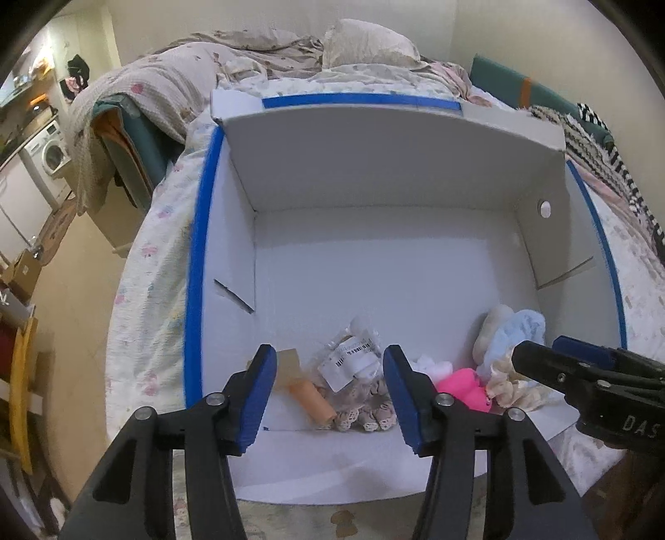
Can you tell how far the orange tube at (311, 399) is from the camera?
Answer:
18.4 cm.
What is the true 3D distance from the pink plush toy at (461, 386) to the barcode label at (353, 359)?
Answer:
8.8 cm.
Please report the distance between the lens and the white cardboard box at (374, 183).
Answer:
22.8 cm.
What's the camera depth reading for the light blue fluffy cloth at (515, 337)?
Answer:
17.4 cm.
